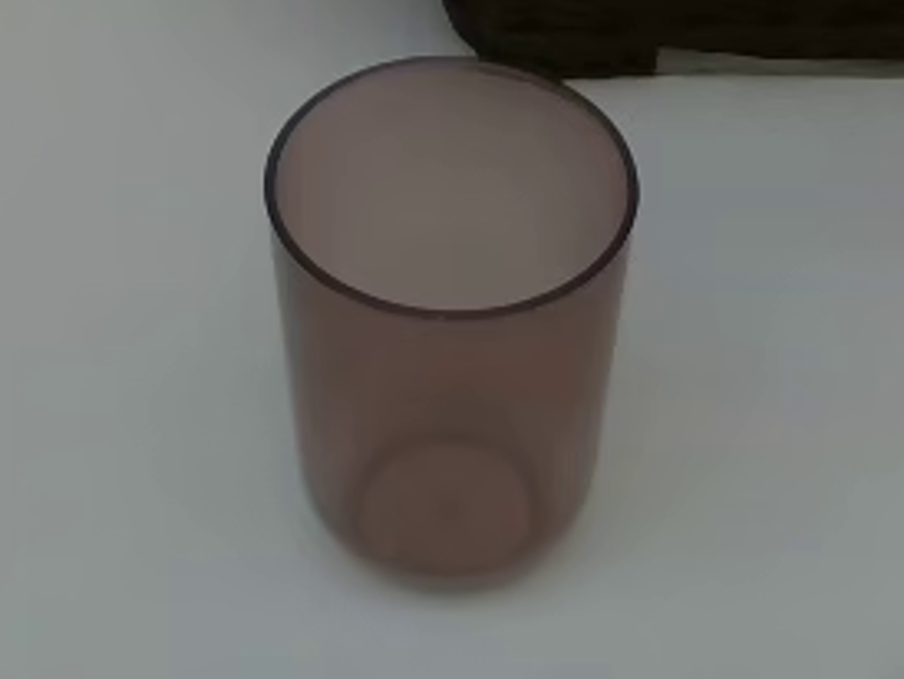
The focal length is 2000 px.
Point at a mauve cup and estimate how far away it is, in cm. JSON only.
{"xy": [450, 192], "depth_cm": 41.7}
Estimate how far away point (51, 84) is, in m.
0.535
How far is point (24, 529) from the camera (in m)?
0.451
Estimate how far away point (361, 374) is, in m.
0.378
